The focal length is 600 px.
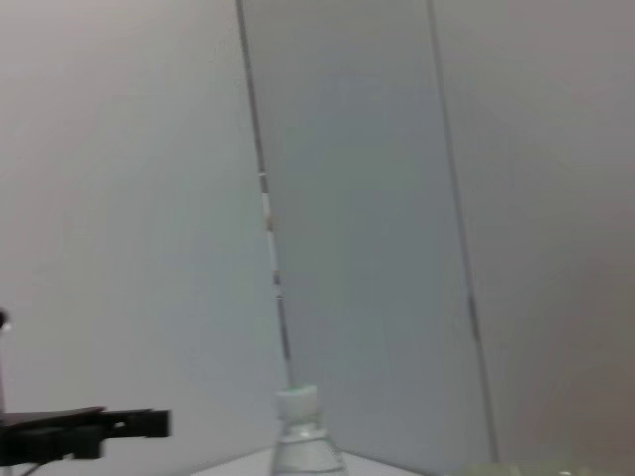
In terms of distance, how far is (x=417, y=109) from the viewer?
0.666 m

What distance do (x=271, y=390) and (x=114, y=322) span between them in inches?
10.56

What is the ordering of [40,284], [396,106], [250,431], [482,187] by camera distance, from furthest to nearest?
1. [250,431]
2. [40,284]
3. [396,106]
4. [482,187]

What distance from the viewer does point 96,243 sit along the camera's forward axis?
845 mm

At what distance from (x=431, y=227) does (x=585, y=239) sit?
0.589 feet

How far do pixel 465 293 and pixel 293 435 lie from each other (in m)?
0.276

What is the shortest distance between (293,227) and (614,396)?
50.2 cm

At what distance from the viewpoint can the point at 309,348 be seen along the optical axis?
0.886 meters

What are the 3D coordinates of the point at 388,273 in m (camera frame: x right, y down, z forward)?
(0.078, 0.041, 0.728)

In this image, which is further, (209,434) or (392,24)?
(209,434)

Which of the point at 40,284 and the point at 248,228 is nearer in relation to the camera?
the point at 40,284

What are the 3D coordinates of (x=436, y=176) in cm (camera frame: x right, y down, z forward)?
(12.1, -6.9, 65.2)

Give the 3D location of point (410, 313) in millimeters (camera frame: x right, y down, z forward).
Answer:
(101, 87, 704)

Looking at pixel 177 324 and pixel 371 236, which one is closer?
pixel 371 236

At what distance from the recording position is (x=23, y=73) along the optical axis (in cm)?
81.6

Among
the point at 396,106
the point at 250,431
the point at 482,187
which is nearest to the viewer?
the point at 482,187

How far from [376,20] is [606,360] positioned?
448 millimetres

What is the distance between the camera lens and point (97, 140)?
85.8 cm

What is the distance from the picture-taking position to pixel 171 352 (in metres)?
0.886

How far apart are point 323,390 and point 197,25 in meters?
0.596

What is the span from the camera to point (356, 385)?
800 millimetres

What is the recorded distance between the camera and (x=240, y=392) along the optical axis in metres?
0.936

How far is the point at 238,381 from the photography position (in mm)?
936
